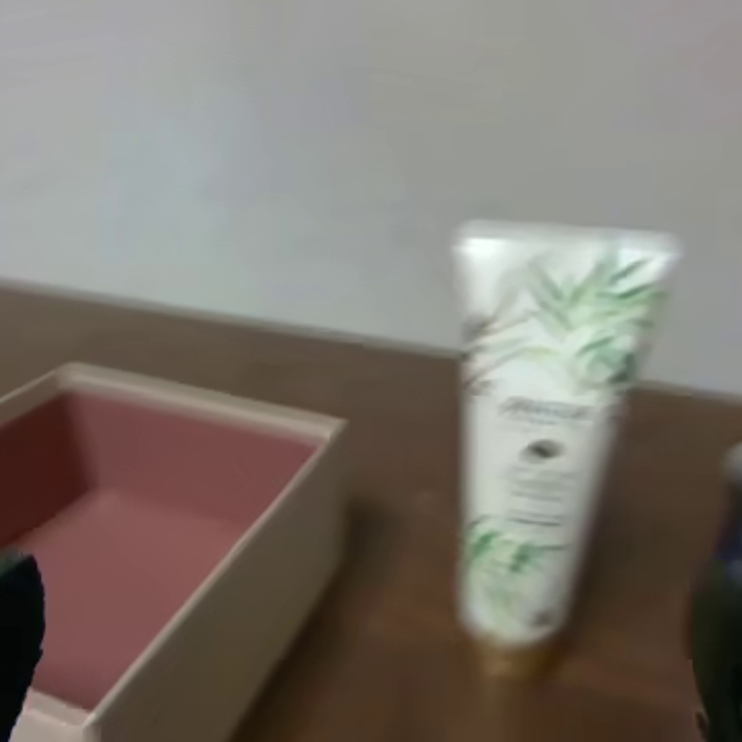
If this image is rotated 90 degrees counterclockwise, would the tube end up below or above the gripper? -> above
Pulling the tube toward the side edge of the photo it's closest to: right or left? -> right
